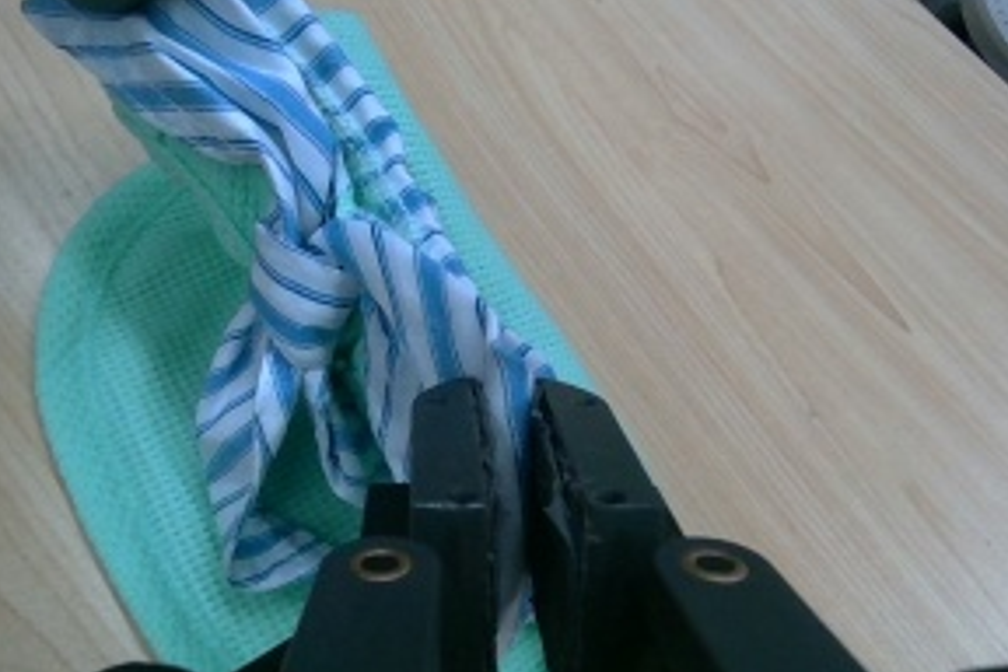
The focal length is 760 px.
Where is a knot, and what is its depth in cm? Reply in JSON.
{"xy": [302, 288], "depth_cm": 10.4}
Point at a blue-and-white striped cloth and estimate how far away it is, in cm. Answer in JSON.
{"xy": [222, 61], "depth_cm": 10.5}
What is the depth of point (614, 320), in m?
0.227
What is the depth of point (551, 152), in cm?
25.3
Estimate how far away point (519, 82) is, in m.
0.265
